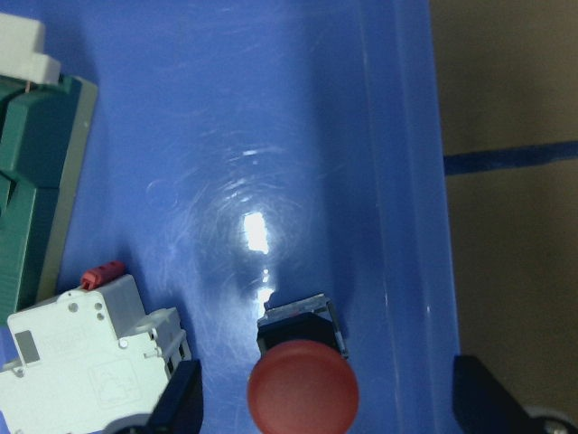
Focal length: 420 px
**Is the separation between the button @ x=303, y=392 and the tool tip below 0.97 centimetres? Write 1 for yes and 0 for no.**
0

